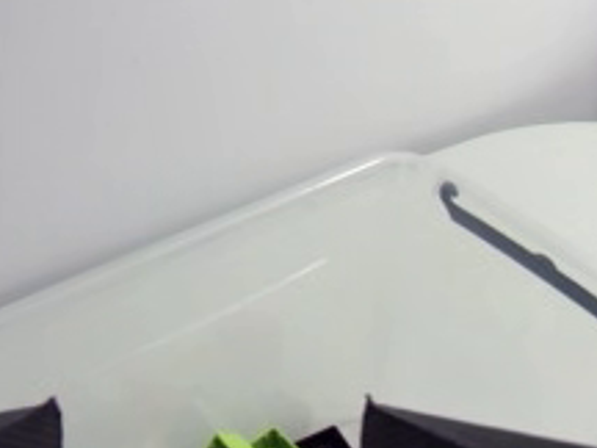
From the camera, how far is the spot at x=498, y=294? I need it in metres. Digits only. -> 0.298
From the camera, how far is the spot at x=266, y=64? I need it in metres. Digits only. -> 0.525
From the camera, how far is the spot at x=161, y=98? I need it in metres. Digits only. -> 0.480
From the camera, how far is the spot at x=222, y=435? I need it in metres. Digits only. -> 0.303
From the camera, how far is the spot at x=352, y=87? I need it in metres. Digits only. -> 0.597
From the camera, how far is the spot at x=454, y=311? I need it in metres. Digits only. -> 0.323
